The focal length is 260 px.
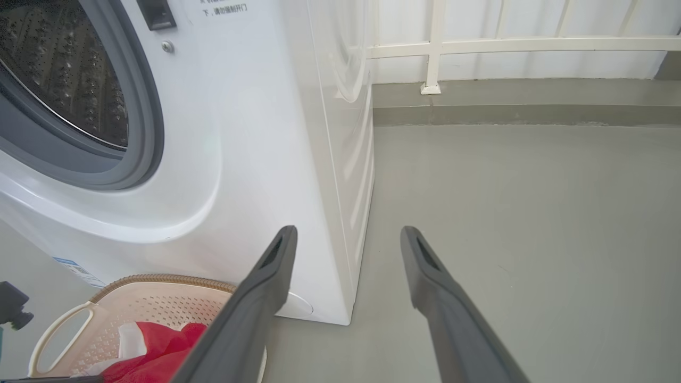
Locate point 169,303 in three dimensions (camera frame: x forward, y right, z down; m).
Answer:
(0.416, -0.267, 0.179)

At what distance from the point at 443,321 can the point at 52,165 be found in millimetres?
444

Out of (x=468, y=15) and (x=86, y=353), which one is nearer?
(x=86, y=353)

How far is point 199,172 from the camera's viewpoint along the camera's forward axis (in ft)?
0.823

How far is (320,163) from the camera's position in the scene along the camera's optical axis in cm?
20.4

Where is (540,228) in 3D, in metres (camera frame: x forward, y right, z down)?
(0.518, 0.412, 0.074)

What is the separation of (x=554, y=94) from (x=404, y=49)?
526 millimetres

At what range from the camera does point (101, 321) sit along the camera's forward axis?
0.379 m

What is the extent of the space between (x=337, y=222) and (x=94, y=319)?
1.319ft

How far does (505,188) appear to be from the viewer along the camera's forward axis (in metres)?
0.615

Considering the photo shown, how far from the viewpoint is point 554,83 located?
0.898 m

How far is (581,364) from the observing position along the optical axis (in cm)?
34.0

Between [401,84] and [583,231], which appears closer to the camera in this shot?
[583,231]

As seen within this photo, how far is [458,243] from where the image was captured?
1.694ft

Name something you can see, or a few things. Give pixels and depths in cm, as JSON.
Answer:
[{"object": "smooth grey floor", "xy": [506, 212], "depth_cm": 56.1}, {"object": "low grey kerb", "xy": [506, 107], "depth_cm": 82.6}, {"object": "cream-white railing", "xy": [433, 48], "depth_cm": 81.6}, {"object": "pale railing", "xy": [521, 44], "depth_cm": 78.8}]

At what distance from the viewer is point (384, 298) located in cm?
45.0

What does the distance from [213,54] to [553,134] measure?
3.123 ft

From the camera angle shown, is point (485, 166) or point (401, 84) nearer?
point (485, 166)
